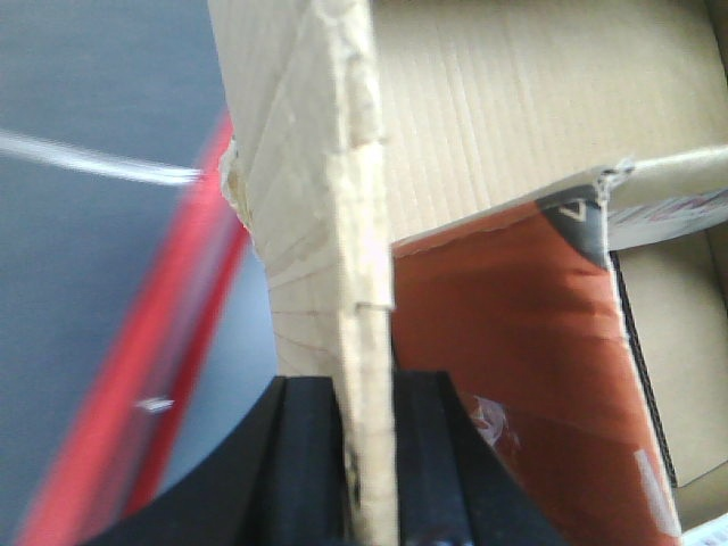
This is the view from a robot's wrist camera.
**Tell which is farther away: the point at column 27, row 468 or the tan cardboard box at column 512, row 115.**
The point at column 27, row 468

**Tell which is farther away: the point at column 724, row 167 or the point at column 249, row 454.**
The point at column 724, row 167

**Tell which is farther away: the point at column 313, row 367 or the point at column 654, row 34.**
The point at column 654, row 34

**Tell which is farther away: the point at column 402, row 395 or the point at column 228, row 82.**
The point at column 228, row 82

